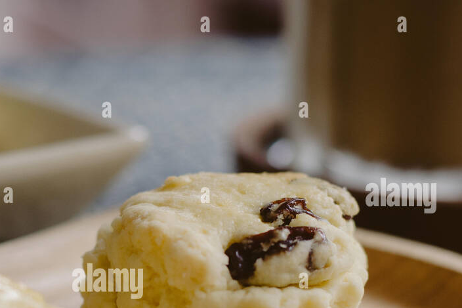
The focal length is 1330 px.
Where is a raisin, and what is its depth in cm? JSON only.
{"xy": [267, 248], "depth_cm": 23.7}
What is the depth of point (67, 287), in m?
0.29
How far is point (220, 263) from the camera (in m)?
0.24
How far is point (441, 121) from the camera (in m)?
0.34
